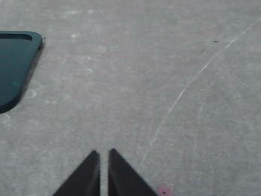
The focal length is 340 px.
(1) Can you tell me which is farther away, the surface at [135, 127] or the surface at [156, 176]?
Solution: The surface at [135, 127].
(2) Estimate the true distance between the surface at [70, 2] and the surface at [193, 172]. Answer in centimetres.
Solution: 37 centimeters.
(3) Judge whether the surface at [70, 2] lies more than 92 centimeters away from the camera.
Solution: No.
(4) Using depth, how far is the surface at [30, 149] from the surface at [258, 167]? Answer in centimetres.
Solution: 18 centimeters.
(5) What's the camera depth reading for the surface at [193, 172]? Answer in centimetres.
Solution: 27 centimeters.
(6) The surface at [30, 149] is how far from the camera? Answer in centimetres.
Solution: 28 centimeters.
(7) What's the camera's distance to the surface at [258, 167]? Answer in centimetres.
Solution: 28 centimeters.
